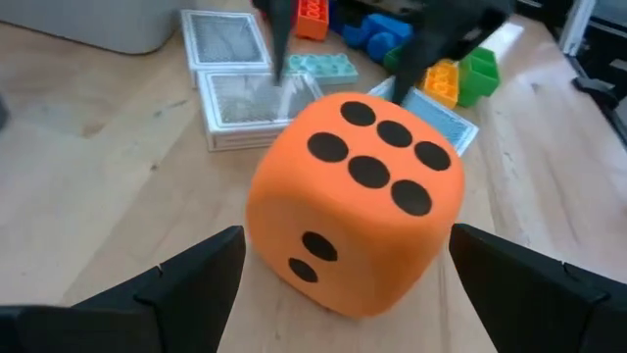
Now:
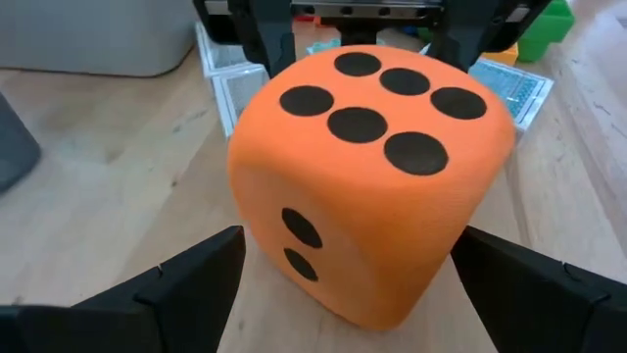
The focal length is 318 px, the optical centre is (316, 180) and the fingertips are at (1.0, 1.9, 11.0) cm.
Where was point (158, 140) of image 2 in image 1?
[138, 122]
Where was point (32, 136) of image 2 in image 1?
[3, 97]
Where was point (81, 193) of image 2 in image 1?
[56, 164]
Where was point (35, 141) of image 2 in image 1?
[4, 102]
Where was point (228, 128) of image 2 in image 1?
[212, 125]
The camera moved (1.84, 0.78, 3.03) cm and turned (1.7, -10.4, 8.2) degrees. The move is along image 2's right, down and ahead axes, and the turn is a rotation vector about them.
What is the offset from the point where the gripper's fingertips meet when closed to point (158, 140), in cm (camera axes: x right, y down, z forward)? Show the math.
Same point in image 1: (138, 122)
Lens distortion: small
Without the rotation = (138, 122) rotated by (-1.7, 10.4, -8.2) degrees = (203, 156)
Shift in x = 203 − 158 = 45 px
Pixels from centre = 203 − 316 = -113 px
Depth = (focal length × move right − pixels from centre × move ahead) ÷ shift = (318 × 1.84 − (-113) × 3.03) ÷ 45 = (585.12 − (-342.39)) ÷ 45 = 927.51 ÷ 45 = 20.6 cm
Right of the camera = (x − centre x) × depth ÷ focal length = (158 − 316) × 20.6 ÷ 318 = -10.2 cm
Down from the camera = (y − centre y) × depth ÷ focal length = (140 − 180) × 20.6 ÷ 318 = -2.6 cm
From the fingertips = (right, down, depth) − fingertips = (-10.2, -2.6, 20.6) − (1.0, 1.9, 11.0) = (-11.2, -4.5, 9.6) cm
Would closing now pinch that exact spot? no
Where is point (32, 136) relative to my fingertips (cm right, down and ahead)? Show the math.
Same point in image 1: (3, 97)
Lens distortion: small
Without the rotation = (3, 97) rotated by (-1.7, 10.4, -8.2) degrees = (95, 153)
Shift in x = 95 − 32 = 63 px
Pixels from centre = 95 − 316 = -221 px
Depth = (focal length × move right − pixels from centre × move ahead) ÷ shift = (318 × 1.84 − (-221) × 3.03) ÷ 63 = (585.12 − (-669.63)) ÷ 63 = 1254.75 ÷ 63 = 19.9 cm
Right of the camera ≈ -18.0 cm
Down from the camera ≈ -2.8 cm
From the fingertips = (right, down, depth) − fingertips = (-18.0, -2.8, 19.9) − (1.0, 1.9, 11.0) = (-19.0, -4.7, 8.9) cm
Would closing now pinch that exact spot? no
